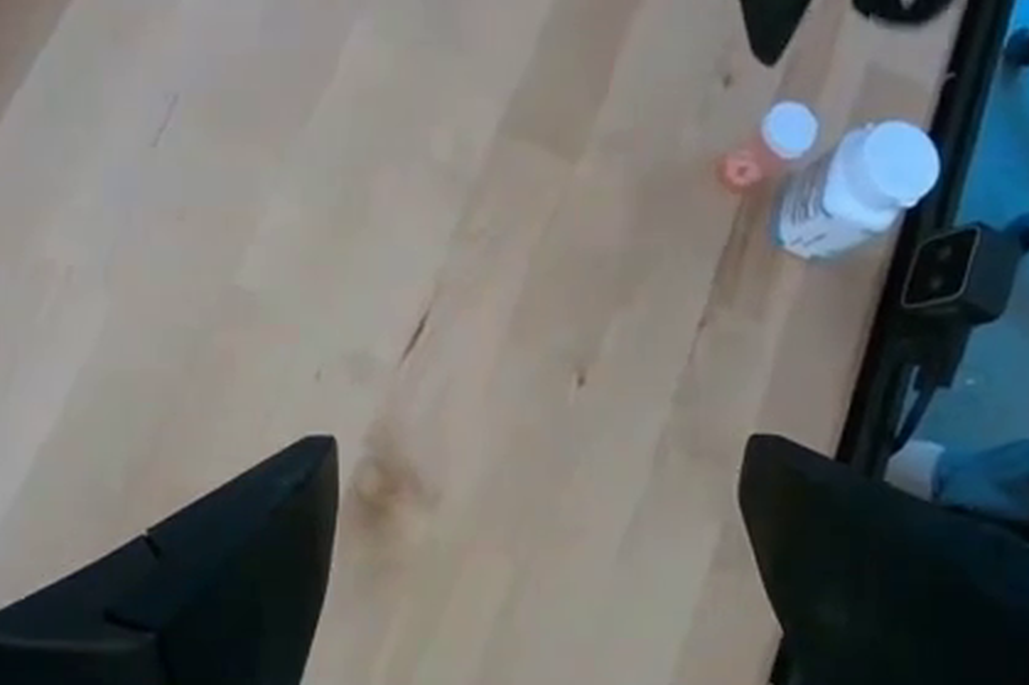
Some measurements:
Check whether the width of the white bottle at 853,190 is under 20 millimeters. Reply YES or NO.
NO.
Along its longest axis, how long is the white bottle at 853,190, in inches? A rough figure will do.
Around 3 inches.
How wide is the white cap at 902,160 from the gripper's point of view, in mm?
Around 40 millimeters.
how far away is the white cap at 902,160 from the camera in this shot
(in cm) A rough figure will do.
Around 38 centimeters.
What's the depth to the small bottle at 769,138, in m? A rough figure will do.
Around 0.40 meters.
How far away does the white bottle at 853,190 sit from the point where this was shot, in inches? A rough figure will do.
Around 15 inches.
